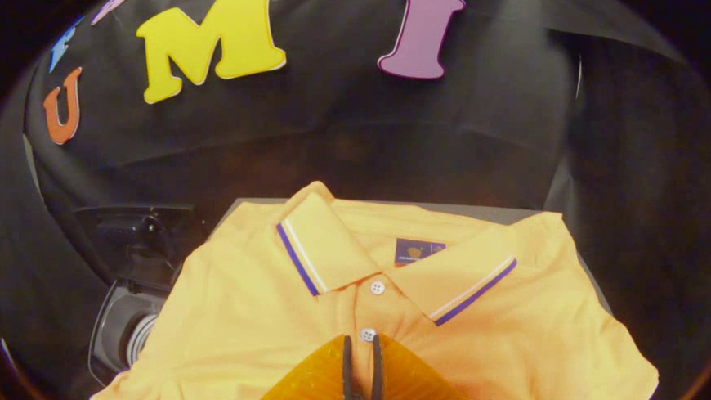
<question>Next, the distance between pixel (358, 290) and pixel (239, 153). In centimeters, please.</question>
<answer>55 centimeters</answer>
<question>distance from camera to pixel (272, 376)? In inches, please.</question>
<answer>4 inches</answer>
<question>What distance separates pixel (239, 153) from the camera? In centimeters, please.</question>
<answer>59 centimeters</answer>
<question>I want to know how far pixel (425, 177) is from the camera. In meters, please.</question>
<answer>0.64 meters</answer>
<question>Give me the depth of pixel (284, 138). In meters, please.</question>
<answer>0.57 meters</answer>
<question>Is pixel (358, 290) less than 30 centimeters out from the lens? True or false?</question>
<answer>True</answer>
